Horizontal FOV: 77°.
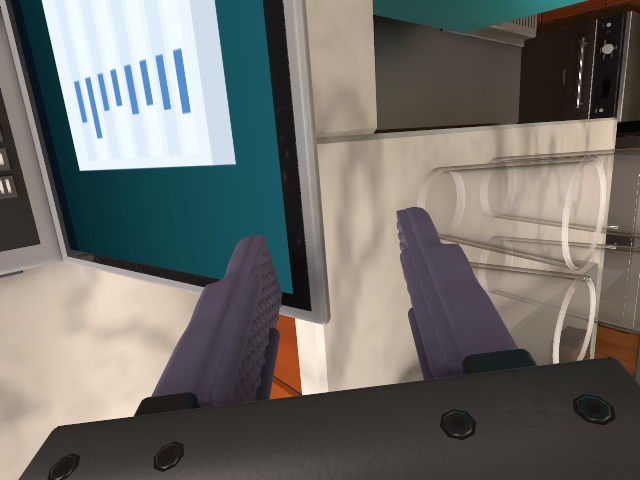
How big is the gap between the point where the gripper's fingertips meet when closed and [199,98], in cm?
8.3

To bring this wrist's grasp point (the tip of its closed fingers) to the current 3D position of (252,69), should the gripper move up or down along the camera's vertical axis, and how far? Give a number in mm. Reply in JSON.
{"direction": "up", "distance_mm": 66}

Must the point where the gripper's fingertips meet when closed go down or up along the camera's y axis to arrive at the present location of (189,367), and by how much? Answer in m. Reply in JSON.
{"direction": "down", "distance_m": 0.024}

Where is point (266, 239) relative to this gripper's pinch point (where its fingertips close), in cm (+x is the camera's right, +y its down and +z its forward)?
(-2.7, -0.6, 0.7)

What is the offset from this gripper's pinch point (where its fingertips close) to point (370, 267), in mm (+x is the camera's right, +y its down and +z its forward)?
(31, 15, 143)

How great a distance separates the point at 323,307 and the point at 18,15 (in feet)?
0.803

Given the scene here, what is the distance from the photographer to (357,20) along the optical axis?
0.256m

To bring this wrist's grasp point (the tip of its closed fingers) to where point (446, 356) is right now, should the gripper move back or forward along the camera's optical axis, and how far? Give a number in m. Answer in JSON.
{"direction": "back", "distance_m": 0.073}

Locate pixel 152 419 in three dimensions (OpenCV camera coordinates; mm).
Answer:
(-29, 31, 69)

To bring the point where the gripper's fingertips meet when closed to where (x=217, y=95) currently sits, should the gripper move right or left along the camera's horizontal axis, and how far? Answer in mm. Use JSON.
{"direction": "left", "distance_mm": 46}

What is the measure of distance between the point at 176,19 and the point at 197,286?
0.115m

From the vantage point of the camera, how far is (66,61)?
214 mm

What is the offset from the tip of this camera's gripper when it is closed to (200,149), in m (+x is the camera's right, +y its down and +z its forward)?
(-0.056, -0.043, 0.016)

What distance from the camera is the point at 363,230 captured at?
28.6 centimetres

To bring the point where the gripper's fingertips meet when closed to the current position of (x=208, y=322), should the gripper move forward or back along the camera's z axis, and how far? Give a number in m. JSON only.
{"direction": "back", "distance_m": 0.047}

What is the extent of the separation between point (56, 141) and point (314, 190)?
0.623 feet

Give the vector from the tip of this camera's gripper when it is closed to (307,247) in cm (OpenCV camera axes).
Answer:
(-1.1, -0.3, -0.4)

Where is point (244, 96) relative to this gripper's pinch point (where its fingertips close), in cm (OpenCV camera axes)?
(-3.4, -5.8, -0.5)

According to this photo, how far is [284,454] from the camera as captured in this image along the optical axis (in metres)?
0.058

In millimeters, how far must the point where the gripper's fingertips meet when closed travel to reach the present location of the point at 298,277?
17
